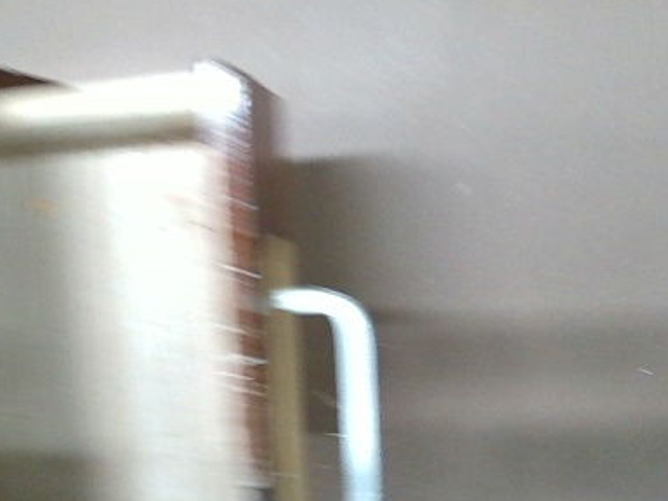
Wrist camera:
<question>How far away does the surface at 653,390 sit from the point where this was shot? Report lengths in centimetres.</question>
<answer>37.5 cm</answer>
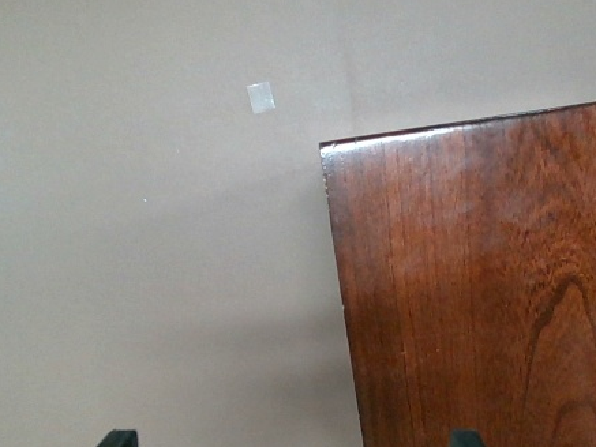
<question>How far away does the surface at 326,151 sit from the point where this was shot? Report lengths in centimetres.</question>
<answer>35.3 cm</answer>
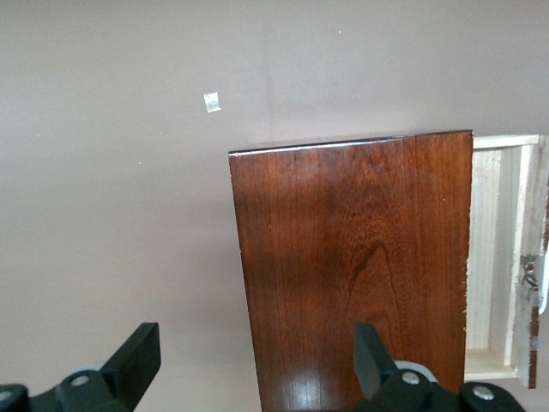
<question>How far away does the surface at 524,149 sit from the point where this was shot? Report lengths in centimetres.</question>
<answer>39.0 cm</answer>
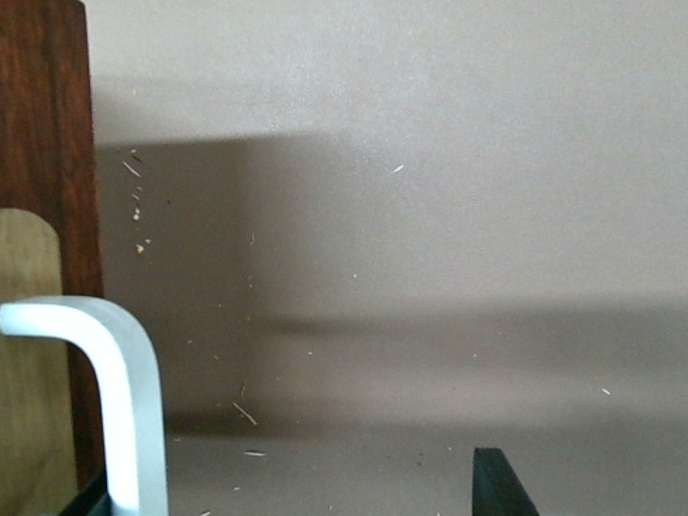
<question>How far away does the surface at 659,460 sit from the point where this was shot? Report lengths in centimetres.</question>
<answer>25.1 cm</answer>
